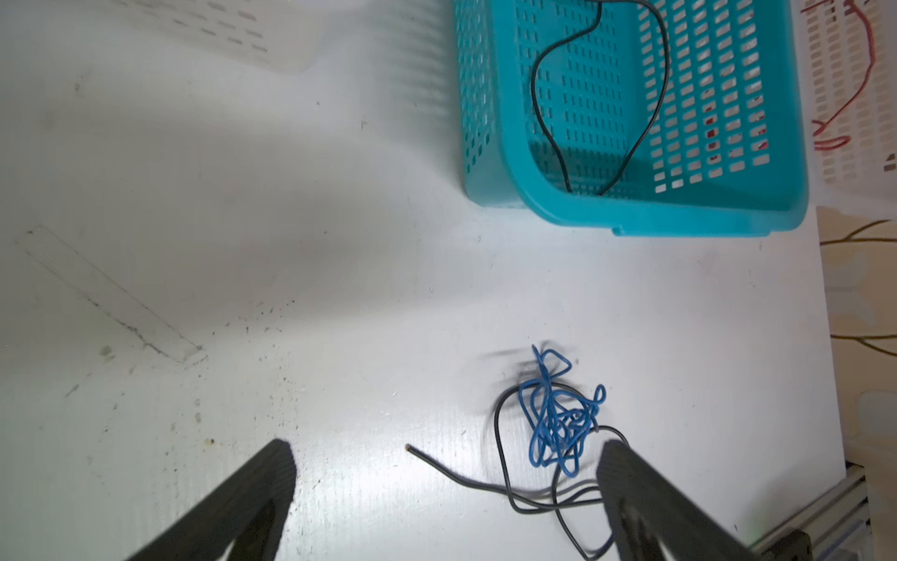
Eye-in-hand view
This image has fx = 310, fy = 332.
lateral and vertical gripper move to the teal basket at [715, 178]: 22.2 cm to the right; 4.1 cm up.
Euclidean distance to the blue knot from fingertips: 17.3 cm.
the teal basket approach depth from the fingertips: 20.4 cm.
